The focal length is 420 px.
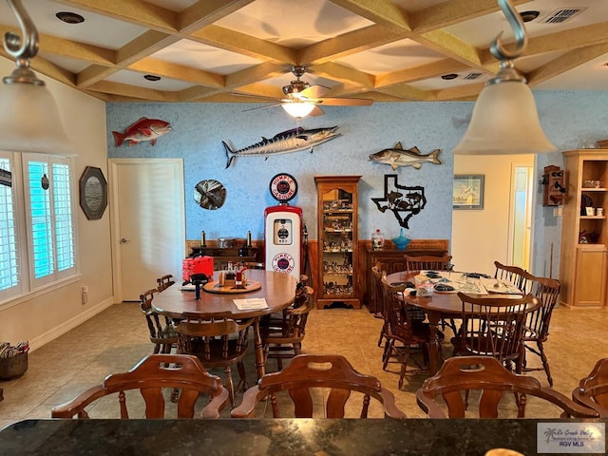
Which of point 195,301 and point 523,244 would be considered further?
point 523,244

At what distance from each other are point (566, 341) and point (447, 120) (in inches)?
120

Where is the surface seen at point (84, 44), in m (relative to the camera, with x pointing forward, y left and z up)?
(3.74, 1.95, 1.63)

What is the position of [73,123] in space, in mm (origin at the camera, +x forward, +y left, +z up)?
(4828, 2635, 1190)

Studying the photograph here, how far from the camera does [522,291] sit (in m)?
3.47

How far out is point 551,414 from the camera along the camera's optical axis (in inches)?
116

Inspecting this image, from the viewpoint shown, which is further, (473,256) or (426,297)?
(473,256)

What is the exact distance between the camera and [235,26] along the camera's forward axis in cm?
336

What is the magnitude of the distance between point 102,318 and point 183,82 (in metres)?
3.00

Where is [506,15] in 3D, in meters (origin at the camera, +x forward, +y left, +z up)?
(1.08, -0.52, 0.54)

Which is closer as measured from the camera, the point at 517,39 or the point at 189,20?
the point at 517,39

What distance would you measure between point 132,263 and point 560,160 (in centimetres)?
597

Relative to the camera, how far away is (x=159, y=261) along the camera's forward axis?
5.93 metres

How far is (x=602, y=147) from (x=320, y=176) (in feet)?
11.9

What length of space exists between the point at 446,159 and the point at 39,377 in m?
5.18

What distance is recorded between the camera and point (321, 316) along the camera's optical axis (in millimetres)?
5238

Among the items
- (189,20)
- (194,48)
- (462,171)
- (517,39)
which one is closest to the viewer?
(517,39)

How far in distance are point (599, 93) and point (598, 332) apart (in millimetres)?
3047

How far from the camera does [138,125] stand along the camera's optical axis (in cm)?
564

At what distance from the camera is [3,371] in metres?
3.45

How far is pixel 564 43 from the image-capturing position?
3482mm

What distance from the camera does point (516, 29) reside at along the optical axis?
1.06 metres

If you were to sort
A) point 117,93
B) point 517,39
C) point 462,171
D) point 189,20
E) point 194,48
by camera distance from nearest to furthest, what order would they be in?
point 517,39 < point 189,20 < point 194,48 < point 117,93 < point 462,171
